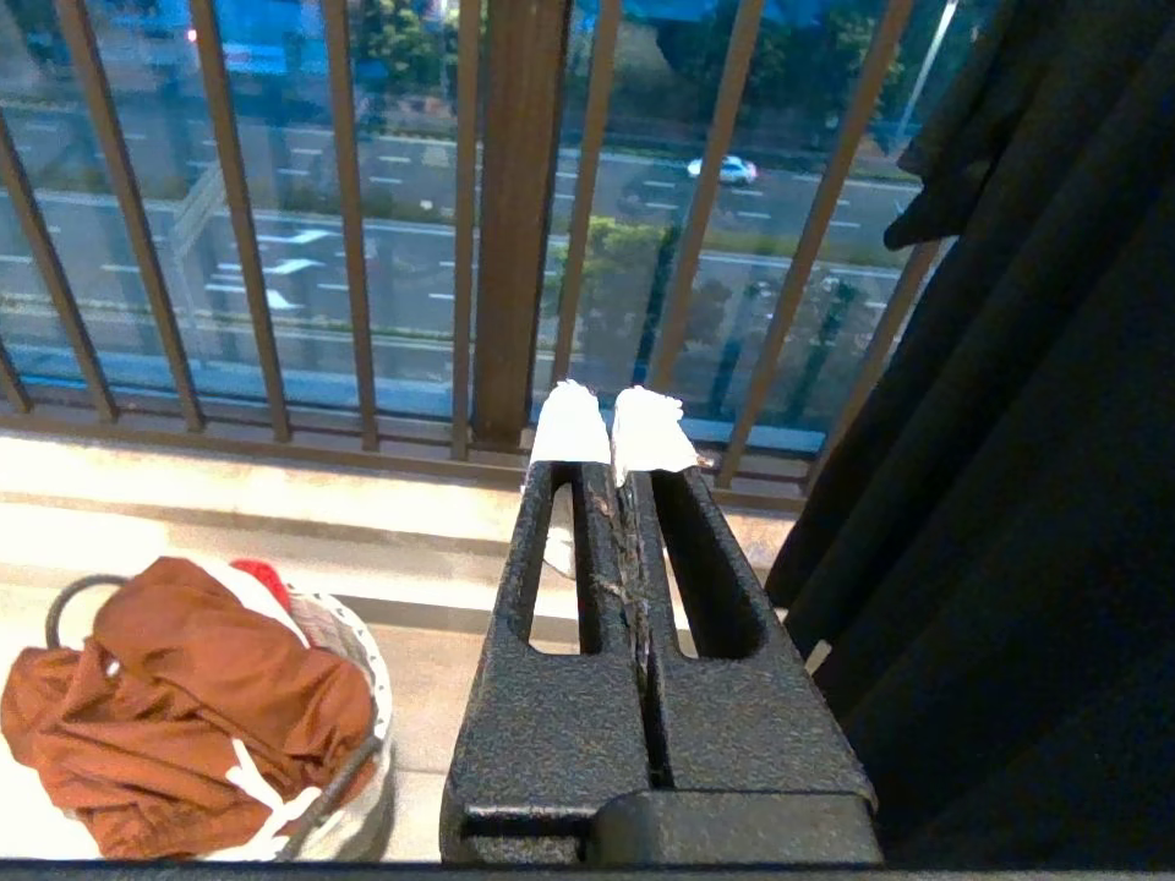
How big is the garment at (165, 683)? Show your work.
Actual span ≈ 28.2 cm
Edges: (106, 601), (265, 821)
Span in pixels = sqrt((265 - 106)^2 + (821 - 601)^2) = 271 px
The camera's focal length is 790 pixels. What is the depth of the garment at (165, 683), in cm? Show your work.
Distance = focal length * actual span / span in pixels = 790 * 28.2 / 271 = 82.2 cm
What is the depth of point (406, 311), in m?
1.03
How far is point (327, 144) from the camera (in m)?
0.86
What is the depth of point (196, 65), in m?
0.80
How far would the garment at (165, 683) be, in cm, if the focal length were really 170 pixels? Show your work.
Distance = focal length * actual span / span in pixels = 170 * 28.2 / 271 = 17.7 cm
